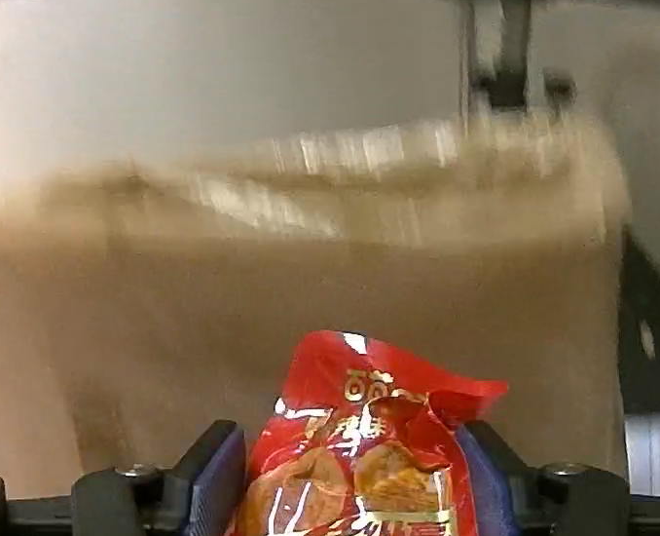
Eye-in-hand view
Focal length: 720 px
A string stretched from pixel (156, 63) to the red packet seen at (352, 491) would measure 1.328 metres.
The camera sees pixel (628, 101) at a depth of 1.374 metres.
Between pixel (251, 146) and the red packet seen at (352, 491), the lens is nearest to the red packet seen at (352, 491).
Measured from the camera, pixel (382, 380) is 0.144 metres away.
The z-distance from the camera to pixel (156, 63) is 1.333 metres.
The z-distance from the camera to pixel (312, 402) is 0.140 metres.
The distance from the camera to pixel (421, 13) is 1.645 metres.
